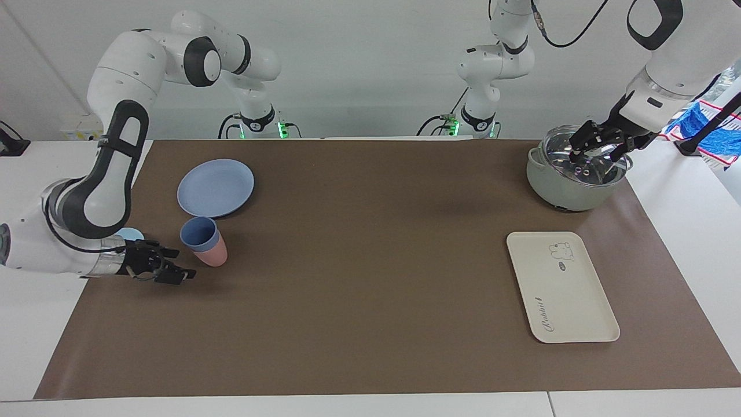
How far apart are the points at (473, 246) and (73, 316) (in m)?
1.036
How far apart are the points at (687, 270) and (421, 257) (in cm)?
73.4
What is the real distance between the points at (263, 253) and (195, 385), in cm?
34.2
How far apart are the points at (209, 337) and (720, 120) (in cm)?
168.7
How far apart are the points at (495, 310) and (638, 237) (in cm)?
51.4
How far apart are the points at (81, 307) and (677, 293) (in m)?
1.530
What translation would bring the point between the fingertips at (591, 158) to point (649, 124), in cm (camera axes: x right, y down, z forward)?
-3.6, -2.5, -19.9
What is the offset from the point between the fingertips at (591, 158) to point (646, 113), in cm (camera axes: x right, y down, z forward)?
-4.1, -4.2, -19.9
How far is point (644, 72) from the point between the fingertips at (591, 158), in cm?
21.3
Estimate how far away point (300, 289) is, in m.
0.923
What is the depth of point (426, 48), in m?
1.648
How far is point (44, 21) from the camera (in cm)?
147.0
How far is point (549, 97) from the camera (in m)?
1.904
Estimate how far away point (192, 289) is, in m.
0.919
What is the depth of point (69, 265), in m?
0.641
